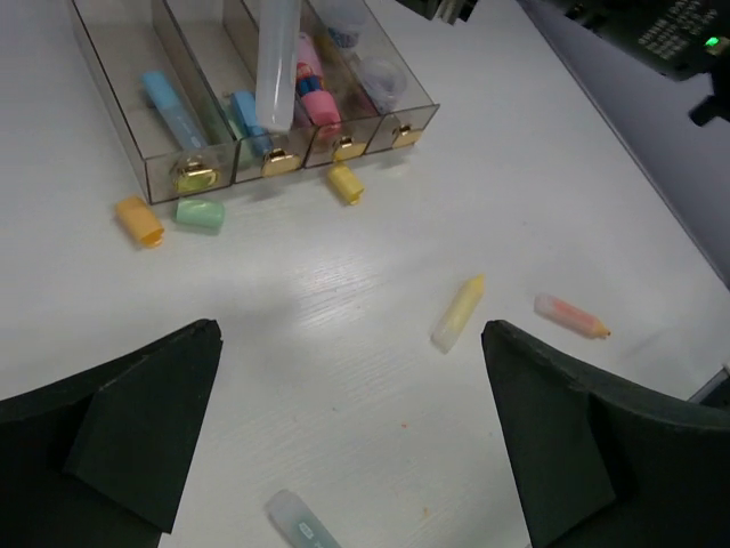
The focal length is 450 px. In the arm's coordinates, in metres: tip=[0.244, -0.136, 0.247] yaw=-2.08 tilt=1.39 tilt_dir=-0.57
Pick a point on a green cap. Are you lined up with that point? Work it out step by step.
Green cap: at (196, 211)
Spot straight below the gripper: (258, 435)
Offset right in the picture ≈ -0.077 m
Offset up in the picture ≈ 0.179 m
Picture right, in the arm's axes = (cos(yaw), sin(yaw)) = (cos(-2.08), sin(-2.08)) = (-0.487, -0.873)
Picture up, in the arm's axes = (-sin(yaw), cos(yaw)) = (0.873, -0.487)
Move = offset right × picture right + offset up × picture up = -0.077 × (-0.487, -0.873) + 0.179 × (0.873, -0.487) = (0.194, -0.020) m
Goal = tip + move = (0.244, -0.136) + (0.194, -0.020) = (0.438, -0.156) m
Distance to move = √(0.194² + (-0.020)²) = 0.195 m
Lined up (within 0.02 m)? 0.195 ≥ 0.02, so no
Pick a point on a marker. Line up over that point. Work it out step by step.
Marker: at (165, 99)
Spot straight below the gripper: (258, 435)
Offset right in the picture ≈ -0.125 m
Offset up in the picture ≈ 0.293 m
Picture right, in the arm's axes = (cos(yaw), sin(yaw)) = (cos(-2.08), sin(-2.08)) = (-0.487, -0.873)
Picture up, in the arm's axes = (-sin(yaw), cos(yaw)) = (0.873, -0.487)
Move = offset right × picture right + offset up × picture up = -0.125 × (-0.487, -0.873) + 0.293 × (0.873, -0.487) = (0.317, -0.034) m
Goal = tip + move = (0.244, -0.136) + (0.317, -0.034) = (0.561, -0.170) m
Distance to move = √(0.317² + (-0.034)²) = 0.319 m
Lined up before moving (within 0.02 m)? 0.319 ≥ 0.02, so no
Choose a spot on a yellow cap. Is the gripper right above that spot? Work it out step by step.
Yellow cap: at (340, 176)
Spot straight below the gripper: (258, 435)
Offset right in the picture ≈ 0.052 m
Offset up in the picture ≈ 0.259 m
Picture right, in the arm's axes = (cos(yaw), sin(yaw)) = (cos(-2.08), sin(-2.08)) = (-0.487, -0.873)
Picture up, in the arm's axes = (-sin(yaw), cos(yaw)) = (0.873, -0.487)
Move = offset right × picture right + offset up × picture up = 0.052 × (-0.487, -0.873) + 0.259 × (0.873, -0.487) = (0.201, -0.172) m
Goal = tip + move = (0.244, -0.136) + (0.201, -0.172) = (0.445, -0.308) m
Distance to move = √(0.201² + (-0.172)²) = 0.265 m
Lined up (within 0.02 m)? 0.265 ≥ 0.02, so no
